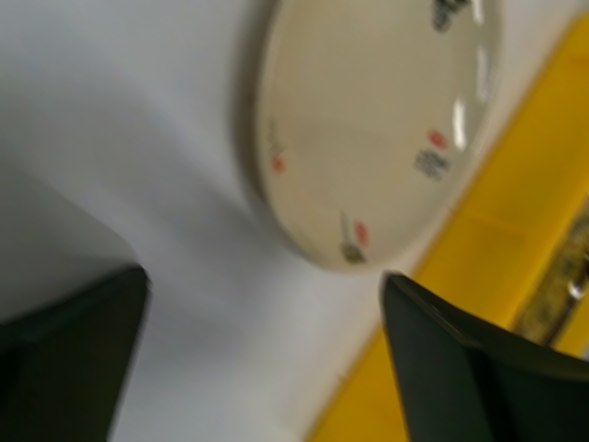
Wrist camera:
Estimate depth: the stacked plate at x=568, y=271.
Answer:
Around 373 mm
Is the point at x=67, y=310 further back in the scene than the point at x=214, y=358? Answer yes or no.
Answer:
No
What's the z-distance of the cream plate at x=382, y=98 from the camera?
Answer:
Around 201 mm
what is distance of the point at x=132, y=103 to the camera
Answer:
Around 130 mm
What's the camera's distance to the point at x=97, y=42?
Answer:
Around 118 mm
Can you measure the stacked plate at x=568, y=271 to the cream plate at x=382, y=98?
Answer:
Around 269 mm
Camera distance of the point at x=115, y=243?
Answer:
Around 140 mm
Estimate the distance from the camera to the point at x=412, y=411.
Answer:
Around 113 mm
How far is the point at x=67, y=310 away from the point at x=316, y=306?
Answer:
Around 139 mm
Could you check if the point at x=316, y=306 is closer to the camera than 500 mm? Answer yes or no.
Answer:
Yes
